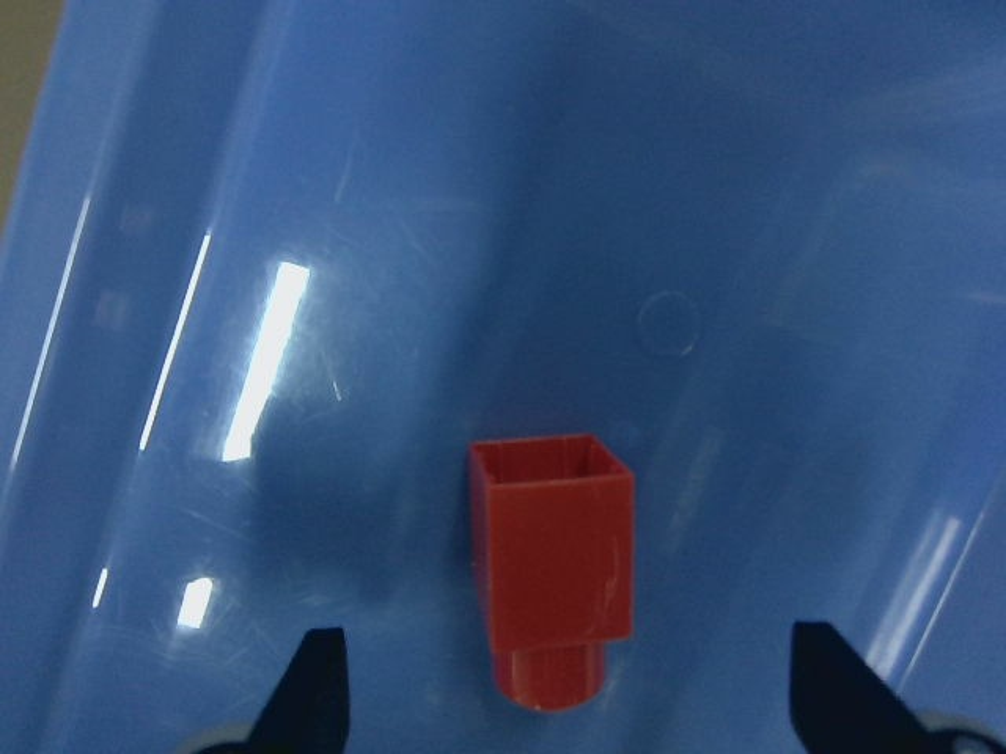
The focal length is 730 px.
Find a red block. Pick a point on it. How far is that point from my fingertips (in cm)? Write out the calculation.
Where the fingertips would meet: at (563, 641), depth ≈ 16.0 cm
Red block: at (555, 558), depth ≈ 15.2 cm
Ahead = object depth - fingertip depth = 15.2 - 16.0 = -0.8 cm
Right of the fingertips ≈ -0.2 cm
Down from the fingertips ≈ -2.0 cm
Total distance = sqrt(ahead^2 + right^2 + down^2) = sqrt((-0.8)^2 + (-0.2)^2 + (-2.0)^2) = 2.2 cm
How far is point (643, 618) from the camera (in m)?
0.191
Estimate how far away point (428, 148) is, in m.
0.159
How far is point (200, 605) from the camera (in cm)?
17.1
